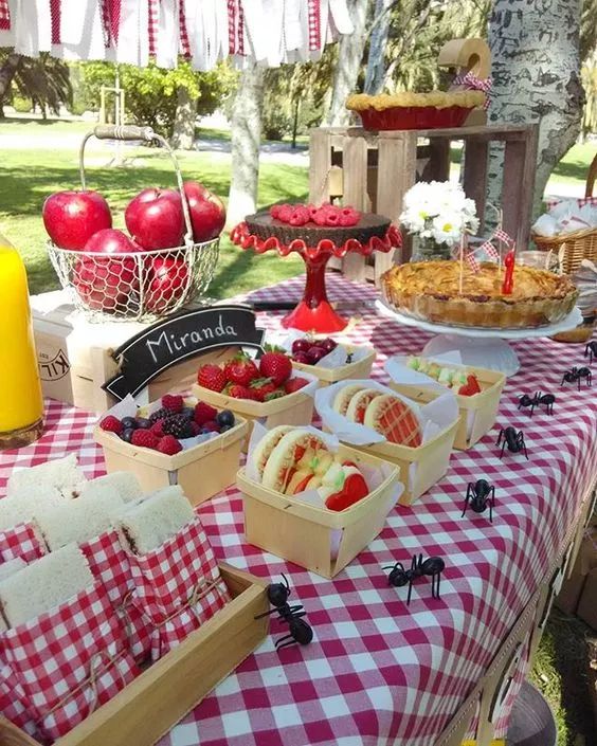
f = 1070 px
The depth gap between the spot at pixel 148,597 and the farther lattice-top pie at 478,295 is 51 cm.
The red glass cake stand at 314,267 lies at roughly 171 cm from the camera.
For the white cake plate at 480,340 versus the white wire basket at 137,269, closer to the camera is the white wire basket.
From the lens, the spot at pixel 254,616 is about 102 cm away.
